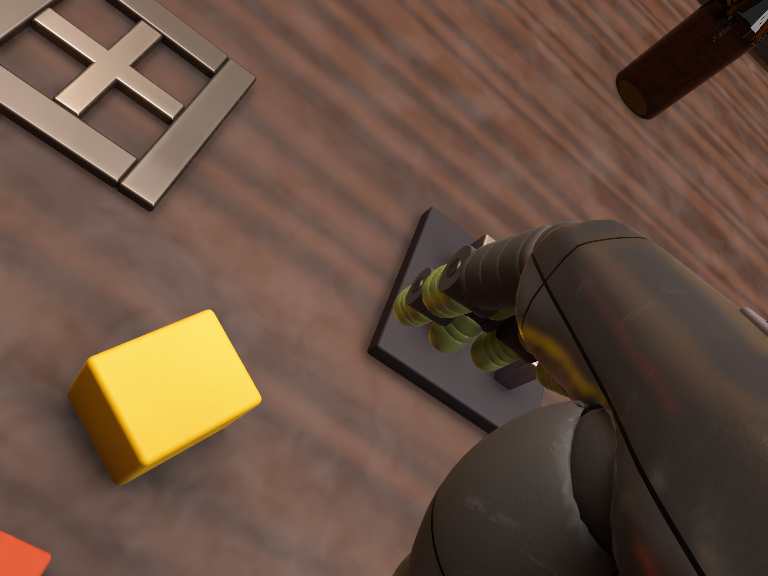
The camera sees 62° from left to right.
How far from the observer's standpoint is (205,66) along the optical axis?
41.1cm

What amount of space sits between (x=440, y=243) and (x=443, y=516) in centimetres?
35.6

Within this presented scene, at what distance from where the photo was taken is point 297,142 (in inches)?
17.24

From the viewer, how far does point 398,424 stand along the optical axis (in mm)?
388

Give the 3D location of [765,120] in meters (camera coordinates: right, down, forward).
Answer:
(0.593, -0.261, 1.003)

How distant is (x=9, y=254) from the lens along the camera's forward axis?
1.003ft

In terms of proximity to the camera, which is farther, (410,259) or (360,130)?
(360,130)

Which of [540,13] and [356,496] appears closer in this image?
[356,496]

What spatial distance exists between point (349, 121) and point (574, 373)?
39.7cm

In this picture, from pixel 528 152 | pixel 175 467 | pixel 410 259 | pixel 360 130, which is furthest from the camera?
pixel 528 152

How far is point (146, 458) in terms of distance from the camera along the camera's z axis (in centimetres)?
25.4

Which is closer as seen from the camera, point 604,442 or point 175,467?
point 604,442

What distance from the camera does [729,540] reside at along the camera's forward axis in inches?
2.74

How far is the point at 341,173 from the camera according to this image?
1.472 ft

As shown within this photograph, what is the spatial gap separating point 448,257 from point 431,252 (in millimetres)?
15

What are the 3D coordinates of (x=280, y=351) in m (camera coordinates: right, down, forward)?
(-0.059, 0.036, 0.365)

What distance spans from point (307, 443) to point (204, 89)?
0.741ft

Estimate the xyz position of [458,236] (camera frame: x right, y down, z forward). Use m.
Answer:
(0.054, -0.037, 0.468)

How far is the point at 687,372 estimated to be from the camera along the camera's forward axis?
0.285 ft

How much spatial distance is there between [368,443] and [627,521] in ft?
0.983

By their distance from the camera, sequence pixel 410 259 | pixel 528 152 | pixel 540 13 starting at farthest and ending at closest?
pixel 540 13
pixel 528 152
pixel 410 259

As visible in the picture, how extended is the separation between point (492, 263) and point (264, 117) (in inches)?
12.19

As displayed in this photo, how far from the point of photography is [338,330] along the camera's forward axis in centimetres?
39.3
